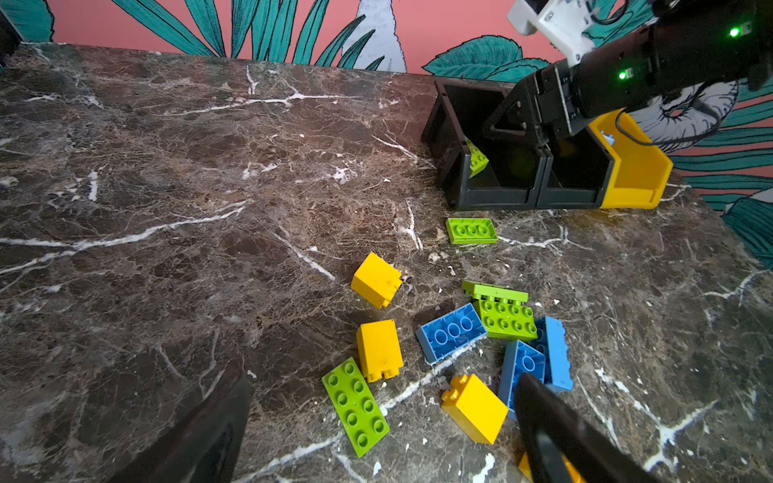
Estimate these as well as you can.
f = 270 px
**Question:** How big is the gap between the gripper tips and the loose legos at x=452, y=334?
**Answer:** 20.5cm.

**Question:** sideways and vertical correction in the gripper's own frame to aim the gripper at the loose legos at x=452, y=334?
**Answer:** 7.8cm right, 12.5cm down.

